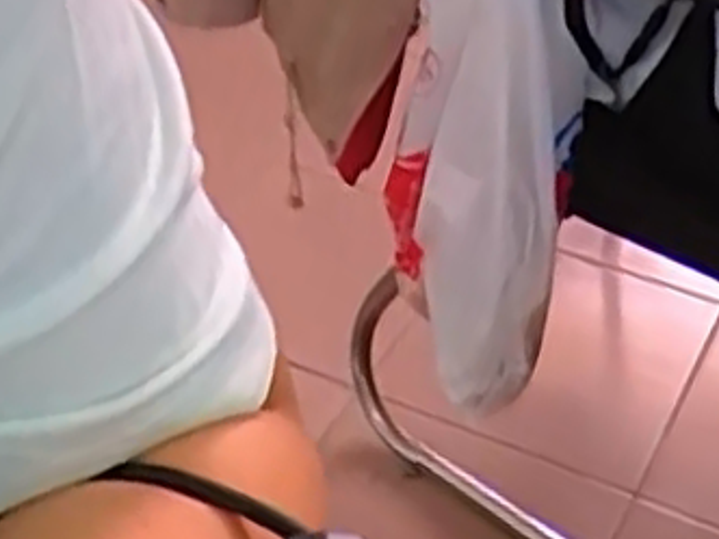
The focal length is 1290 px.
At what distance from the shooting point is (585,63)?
39.23 inches

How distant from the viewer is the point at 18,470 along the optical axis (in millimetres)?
280

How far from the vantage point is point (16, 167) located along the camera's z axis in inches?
9.34

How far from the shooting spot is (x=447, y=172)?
0.990 m

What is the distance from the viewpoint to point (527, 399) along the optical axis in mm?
1410

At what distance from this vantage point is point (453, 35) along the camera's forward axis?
38.60 inches

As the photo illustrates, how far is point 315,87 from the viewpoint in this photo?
1089mm

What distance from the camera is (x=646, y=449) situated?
1.377m

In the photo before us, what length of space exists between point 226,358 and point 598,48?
31.05 inches

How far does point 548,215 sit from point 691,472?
0.509 metres

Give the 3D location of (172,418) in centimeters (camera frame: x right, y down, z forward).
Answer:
(-4.3, 3.4, 30.1)

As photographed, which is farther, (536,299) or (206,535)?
(536,299)

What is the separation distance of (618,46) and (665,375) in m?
0.798

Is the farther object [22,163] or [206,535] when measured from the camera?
[206,535]

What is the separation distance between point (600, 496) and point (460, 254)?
0.444m

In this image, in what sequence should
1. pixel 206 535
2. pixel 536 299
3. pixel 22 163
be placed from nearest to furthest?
pixel 22 163 → pixel 206 535 → pixel 536 299

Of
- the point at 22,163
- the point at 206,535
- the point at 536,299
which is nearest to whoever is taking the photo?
the point at 22,163

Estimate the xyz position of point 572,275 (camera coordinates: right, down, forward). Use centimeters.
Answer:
(29.5, 0.9, 176.1)

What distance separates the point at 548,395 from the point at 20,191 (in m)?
1.244

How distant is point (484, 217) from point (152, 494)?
2.352 feet

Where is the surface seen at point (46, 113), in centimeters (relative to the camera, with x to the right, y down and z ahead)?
(-5.6, -2.8, 23.8)

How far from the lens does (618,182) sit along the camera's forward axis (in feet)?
3.349
